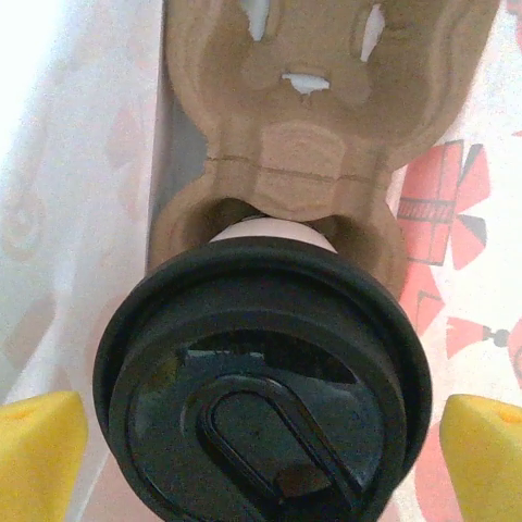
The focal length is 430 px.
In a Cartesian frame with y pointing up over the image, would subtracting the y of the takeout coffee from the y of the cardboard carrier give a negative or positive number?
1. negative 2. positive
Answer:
2.
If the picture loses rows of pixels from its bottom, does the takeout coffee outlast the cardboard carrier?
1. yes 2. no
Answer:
2.
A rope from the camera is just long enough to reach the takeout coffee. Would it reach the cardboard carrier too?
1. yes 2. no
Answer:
2.
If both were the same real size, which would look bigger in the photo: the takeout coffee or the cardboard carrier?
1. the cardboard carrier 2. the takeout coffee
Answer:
2.
